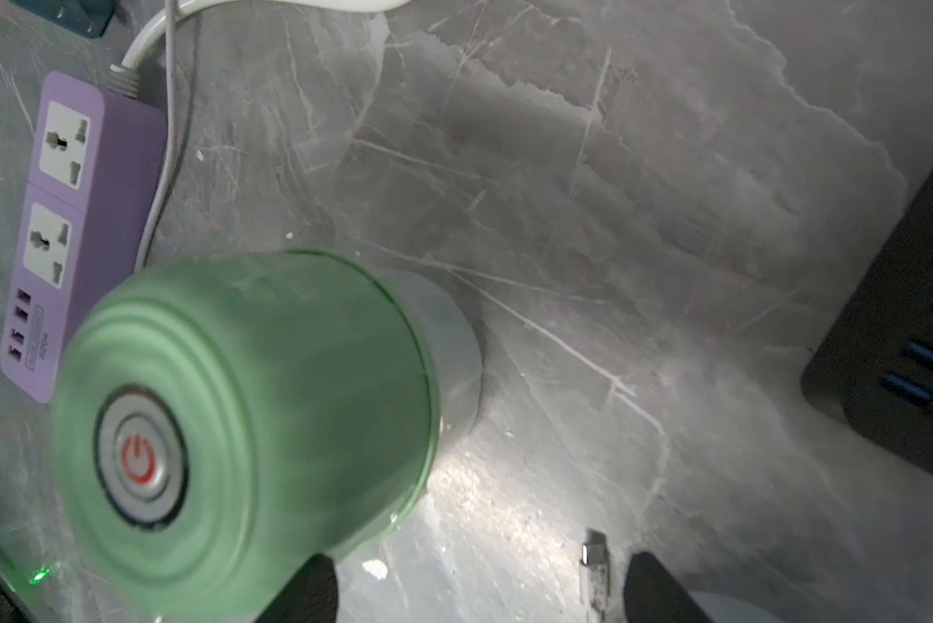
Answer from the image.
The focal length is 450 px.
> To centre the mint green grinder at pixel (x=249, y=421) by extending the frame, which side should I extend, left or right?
left
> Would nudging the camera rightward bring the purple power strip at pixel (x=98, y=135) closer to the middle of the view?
no
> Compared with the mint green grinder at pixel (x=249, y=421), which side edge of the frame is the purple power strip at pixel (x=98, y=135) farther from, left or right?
right
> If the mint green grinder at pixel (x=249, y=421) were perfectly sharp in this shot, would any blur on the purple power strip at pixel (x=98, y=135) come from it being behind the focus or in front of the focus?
behind the focus
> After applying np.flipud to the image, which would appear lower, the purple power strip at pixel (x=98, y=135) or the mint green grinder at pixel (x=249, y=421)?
the purple power strip
